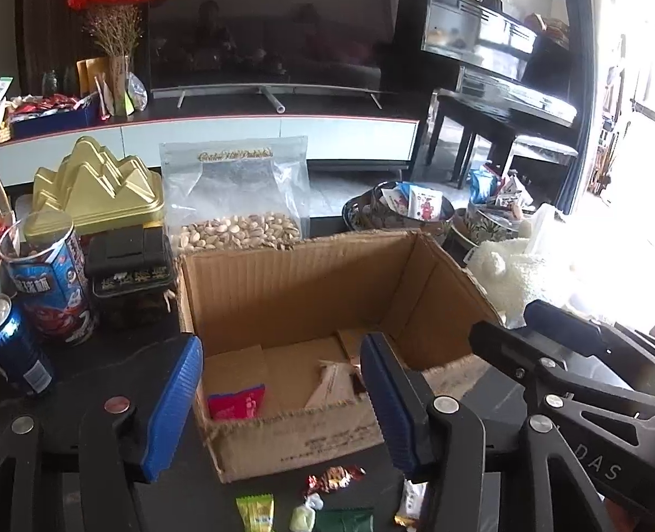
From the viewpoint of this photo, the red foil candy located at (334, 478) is 262 millimetres away.
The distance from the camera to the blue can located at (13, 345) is 212 millimetres.
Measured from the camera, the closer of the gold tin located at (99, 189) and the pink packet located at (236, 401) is the pink packet.
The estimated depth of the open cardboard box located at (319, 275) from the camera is 322 millimetres.
